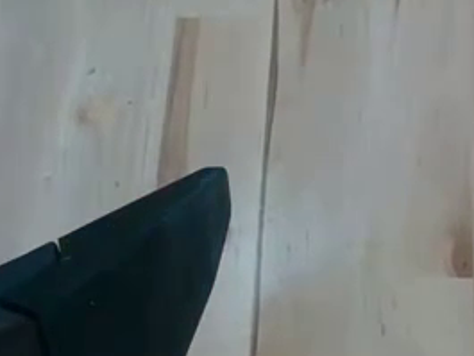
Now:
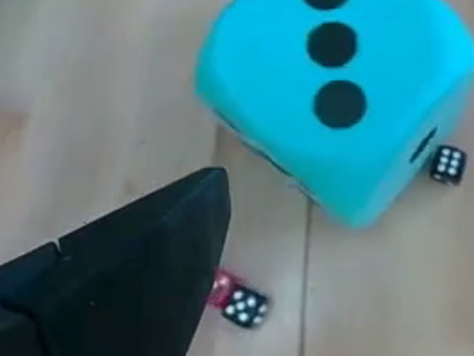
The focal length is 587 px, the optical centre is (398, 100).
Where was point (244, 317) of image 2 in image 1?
hidden
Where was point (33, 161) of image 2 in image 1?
out of view
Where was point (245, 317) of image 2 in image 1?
hidden
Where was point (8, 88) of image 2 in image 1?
out of view
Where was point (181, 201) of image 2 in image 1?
on the gripper
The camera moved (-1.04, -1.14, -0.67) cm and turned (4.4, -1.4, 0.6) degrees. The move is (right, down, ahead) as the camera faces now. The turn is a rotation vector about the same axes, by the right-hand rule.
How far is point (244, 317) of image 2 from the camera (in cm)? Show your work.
In image 1: hidden, so can't triangulate
Depth by eye ≈ 22.8 cm
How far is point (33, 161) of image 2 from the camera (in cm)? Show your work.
In image 1: out of view, so can't triangulate
Depth by eye ≈ 25.9 cm
